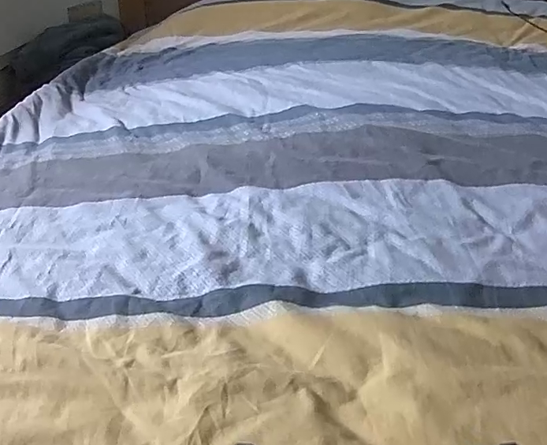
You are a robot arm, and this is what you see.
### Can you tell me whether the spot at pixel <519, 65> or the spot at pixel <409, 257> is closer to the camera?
The spot at pixel <409, 257>.

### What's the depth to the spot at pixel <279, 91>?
Roughly 86.5 centimeters from the viewpoint.

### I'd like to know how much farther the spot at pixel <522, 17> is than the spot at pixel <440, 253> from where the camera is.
Around 97.9 centimeters, I think.

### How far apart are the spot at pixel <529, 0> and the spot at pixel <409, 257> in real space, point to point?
Around 158.2 centimeters.

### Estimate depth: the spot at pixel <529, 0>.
It's roughly 147.6 centimeters from the lens.

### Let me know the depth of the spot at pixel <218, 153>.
Somewhere near 64.9 centimeters.

